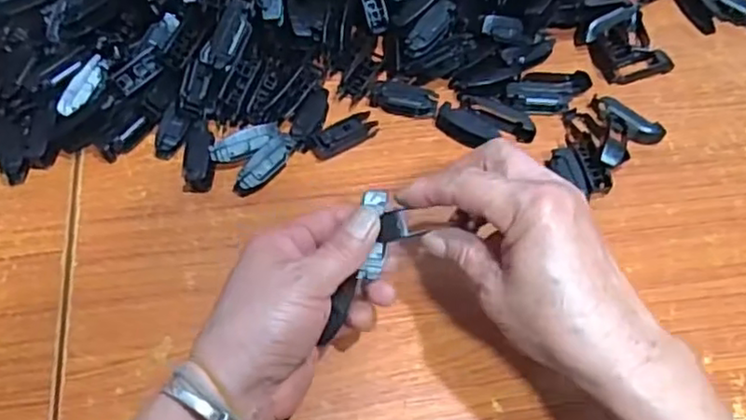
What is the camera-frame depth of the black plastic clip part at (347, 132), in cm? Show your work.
Edge pixels: (313, 153), (377, 121)
Real size across the line of sight ≈ 5.1 cm
Apparent size = √((377 − 313)² + (153 − 121)²) = 72 px
Focal length ≈ 660 px
Depth = focal length × real size / apparent size = 660 × 5.1 / 72 = 46.7 cm
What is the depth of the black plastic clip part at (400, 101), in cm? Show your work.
Edge pixels: (370, 90), (436, 108)
Real size across the line of sight ≈ 5.0 cm
Apparent size = √((436 − 370)² + (108 − 90)²) = 68 px
Depth = focal length × real size / apparent size = 660 × 5.0 / 68 = 48.5 cm
